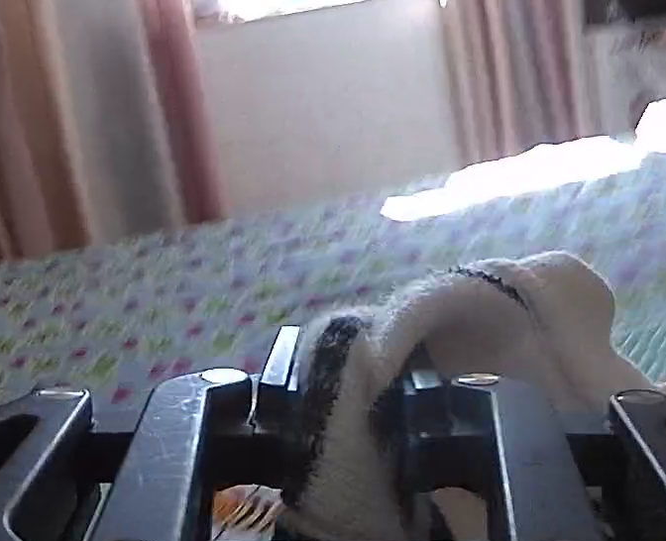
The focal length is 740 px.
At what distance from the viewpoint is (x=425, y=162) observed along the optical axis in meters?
2.495

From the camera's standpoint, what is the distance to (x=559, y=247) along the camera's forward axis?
1.140 metres

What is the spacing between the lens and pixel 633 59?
2.138 m

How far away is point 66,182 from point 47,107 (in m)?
0.233

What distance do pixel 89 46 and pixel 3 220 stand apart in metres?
0.595

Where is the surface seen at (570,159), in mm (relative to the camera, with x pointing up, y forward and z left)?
(236, 1556, -520)

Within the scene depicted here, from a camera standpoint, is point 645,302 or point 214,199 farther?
point 214,199

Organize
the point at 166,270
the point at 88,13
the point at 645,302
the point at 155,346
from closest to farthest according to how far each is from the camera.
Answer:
1. the point at 645,302
2. the point at 155,346
3. the point at 166,270
4. the point at 88,13

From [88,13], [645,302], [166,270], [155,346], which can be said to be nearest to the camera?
[645,302]

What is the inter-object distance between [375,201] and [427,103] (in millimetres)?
1049

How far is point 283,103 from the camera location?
2.363 metres

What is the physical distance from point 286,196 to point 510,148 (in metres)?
0.771

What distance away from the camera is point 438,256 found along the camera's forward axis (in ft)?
3.944

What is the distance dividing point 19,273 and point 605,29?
1855mm

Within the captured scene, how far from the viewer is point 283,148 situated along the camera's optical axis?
2.398m

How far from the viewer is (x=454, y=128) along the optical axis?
2.472 m

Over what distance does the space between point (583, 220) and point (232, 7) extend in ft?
5.120

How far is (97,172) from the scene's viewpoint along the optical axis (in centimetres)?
216.9

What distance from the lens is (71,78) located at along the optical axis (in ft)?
6.797

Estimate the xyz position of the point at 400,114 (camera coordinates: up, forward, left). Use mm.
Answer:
(519, 2439, -227)

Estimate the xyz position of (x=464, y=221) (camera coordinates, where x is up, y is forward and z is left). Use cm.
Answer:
(8.6, 132.6, -23.7)

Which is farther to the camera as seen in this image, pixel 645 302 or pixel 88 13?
pixel 88 13

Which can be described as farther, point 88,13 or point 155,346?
point 88,13
